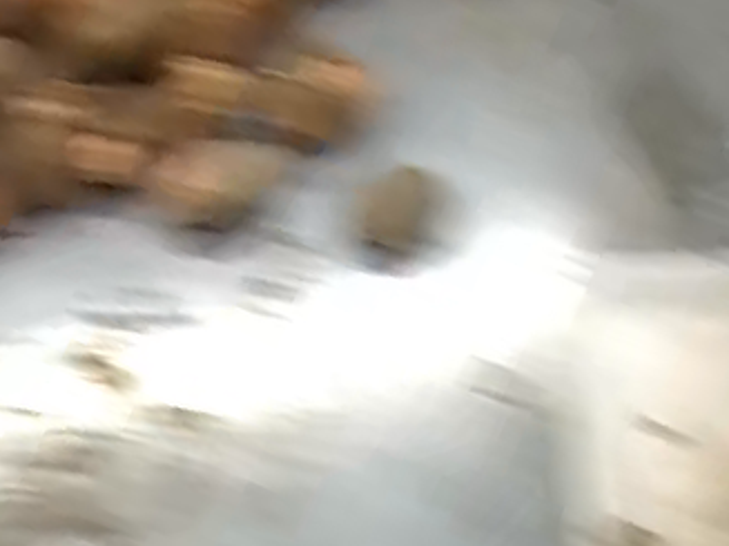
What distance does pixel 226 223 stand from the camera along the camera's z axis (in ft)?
2.233

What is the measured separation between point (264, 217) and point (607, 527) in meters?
0.307

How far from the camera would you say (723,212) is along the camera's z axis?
0.645 metres

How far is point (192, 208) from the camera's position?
2.185ft

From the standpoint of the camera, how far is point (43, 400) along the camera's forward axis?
0.603 metres

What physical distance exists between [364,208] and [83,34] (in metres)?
0.172

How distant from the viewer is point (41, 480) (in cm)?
58.2

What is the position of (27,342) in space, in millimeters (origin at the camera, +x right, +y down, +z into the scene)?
(-161, 34, 621)

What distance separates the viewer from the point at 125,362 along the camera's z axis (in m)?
0.626

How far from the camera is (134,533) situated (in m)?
0.577

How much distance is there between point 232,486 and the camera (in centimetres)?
59.4

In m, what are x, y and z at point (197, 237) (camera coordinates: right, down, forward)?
(-0.087, -0.018, 0.678)

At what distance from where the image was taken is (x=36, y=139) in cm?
64.4

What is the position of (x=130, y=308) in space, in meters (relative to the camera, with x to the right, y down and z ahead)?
(-0.116, 0.018, 0.645)
